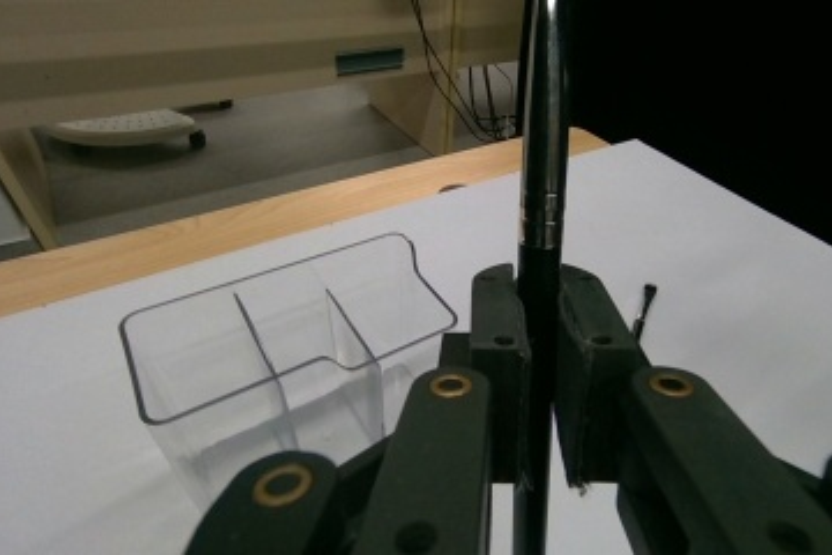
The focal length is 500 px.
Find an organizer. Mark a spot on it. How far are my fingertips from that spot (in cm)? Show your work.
Where the fingertips would meet: pixel (524, 310), depth: about 11.4 cm
Organizer: pixel (345, 336), depth: about 24.2 cm
Forward = object depth - fingertip depth = 24.2 - 11.4 = 12.8 cm
Right of the fingertips: about -7.5 cm
Down from the fingertips: about 2.1 cm
Total distance = sqrt(forward^2 + right^2 + down^2) = sqrt(12.8^2 + (-7.5)^2 + 2.1^2) = 15.0 cm
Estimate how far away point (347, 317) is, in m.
0.238
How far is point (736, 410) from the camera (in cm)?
31.9
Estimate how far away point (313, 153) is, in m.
1.757
